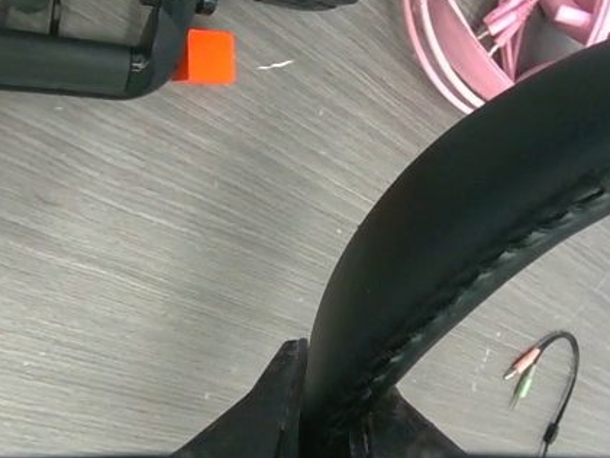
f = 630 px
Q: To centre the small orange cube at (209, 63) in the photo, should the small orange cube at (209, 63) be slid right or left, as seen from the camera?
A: Right
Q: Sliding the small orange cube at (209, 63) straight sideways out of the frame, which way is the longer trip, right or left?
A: Right
